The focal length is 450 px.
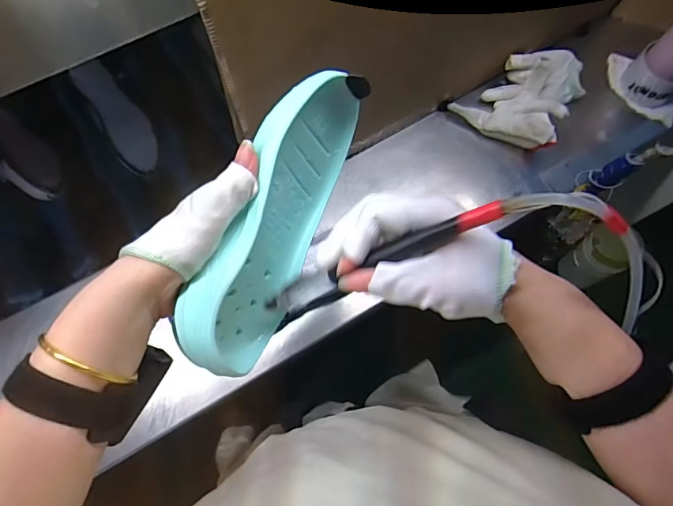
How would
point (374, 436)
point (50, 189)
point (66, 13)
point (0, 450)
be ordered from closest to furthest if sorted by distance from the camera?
point (0, 450) < point (374, 436) < point (66, 13) < point (50, 189)

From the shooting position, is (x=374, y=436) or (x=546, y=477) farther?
(x=374, y=436)

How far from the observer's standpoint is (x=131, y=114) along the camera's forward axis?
2.286 feet

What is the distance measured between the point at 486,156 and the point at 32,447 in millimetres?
636

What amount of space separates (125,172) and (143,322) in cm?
49.2

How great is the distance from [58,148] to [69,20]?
0.329 meters

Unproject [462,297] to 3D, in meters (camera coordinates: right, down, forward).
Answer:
(0.073, 0.026, 0.261)

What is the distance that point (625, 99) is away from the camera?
2.291 ft

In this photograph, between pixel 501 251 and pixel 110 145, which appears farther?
pixel 110 145

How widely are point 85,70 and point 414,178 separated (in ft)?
1.650

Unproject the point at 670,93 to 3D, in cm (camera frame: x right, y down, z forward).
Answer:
(50.4, -24.0, 68.2)

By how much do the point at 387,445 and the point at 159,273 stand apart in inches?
7.08

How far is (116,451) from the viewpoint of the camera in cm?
54.4

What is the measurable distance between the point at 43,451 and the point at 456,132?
2.073 feet

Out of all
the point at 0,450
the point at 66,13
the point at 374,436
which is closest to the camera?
the point at 0,450

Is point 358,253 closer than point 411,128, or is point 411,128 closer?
point 358,253

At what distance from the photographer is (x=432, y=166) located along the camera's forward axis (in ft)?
2.235

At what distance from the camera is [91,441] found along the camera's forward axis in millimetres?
267

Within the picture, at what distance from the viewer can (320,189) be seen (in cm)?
36.9

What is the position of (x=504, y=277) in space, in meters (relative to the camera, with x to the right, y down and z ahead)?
(0.098, 0.014, 0.263)

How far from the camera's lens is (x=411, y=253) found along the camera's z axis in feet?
0.900

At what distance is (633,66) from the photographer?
69.2 cm

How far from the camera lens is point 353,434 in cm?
31.8
